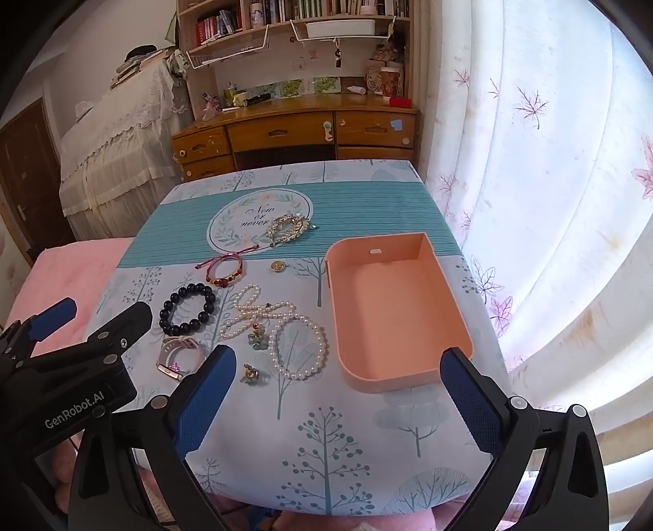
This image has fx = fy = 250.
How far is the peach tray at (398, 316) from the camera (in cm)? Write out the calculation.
Real size ≈ 13.8 cm
Edges: (334, 320), (454, 299)
Apparent size = √((454 - 334)² + (320 - 299)²) = 122 px
Distance = focal length · real size / apparent size = 250 · 13.8 / 122 = 28.3 cm
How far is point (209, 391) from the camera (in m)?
0.076
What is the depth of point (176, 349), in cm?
26.8
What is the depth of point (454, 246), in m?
0.364
